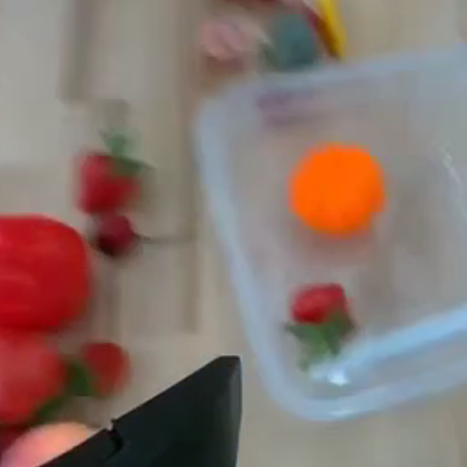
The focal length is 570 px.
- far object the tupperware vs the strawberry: the strawberry
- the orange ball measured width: 51 mm
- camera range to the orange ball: 298 mm
